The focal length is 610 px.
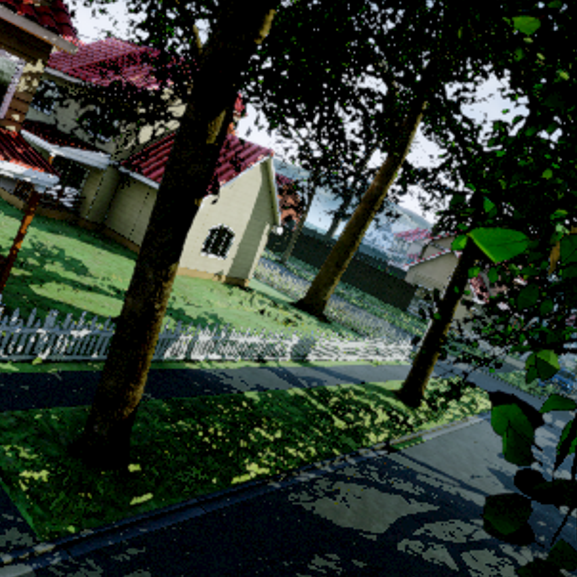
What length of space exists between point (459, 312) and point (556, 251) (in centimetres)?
5322

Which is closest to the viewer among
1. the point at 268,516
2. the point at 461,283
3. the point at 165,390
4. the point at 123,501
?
the point at 123,501

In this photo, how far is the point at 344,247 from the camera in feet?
102

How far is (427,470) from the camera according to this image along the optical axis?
17.2m

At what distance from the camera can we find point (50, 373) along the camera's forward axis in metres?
12.2

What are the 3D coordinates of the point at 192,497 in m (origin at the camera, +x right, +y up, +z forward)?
(-1.65, -3.41, 10.59)

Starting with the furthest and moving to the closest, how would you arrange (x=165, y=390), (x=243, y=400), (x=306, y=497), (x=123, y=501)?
(x=243, y=400) > (x=165, y=390) > (x=306, y=497) > (x=123, y=501)

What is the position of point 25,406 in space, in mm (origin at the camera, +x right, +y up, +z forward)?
(-4561, -1983, 10546)

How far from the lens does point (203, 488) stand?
36.2 ft

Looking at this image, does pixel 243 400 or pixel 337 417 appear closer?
pixel 243 400

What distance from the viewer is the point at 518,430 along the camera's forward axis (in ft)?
5.98

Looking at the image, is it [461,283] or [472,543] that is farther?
[461,283]

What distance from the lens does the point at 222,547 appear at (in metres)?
9.66

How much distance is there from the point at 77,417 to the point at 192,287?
1431cm

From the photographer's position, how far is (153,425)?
480 inches

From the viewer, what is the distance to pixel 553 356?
280 centimetres

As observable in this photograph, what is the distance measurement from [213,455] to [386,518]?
3.84 meters

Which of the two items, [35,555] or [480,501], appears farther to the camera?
[480,501]

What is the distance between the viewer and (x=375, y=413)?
20.0m

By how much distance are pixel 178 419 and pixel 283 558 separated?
3788 millimetres

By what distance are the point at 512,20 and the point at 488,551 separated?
13831mm

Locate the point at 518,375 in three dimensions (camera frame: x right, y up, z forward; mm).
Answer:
(15691, -5674, 44723)

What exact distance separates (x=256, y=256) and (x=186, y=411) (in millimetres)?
17776
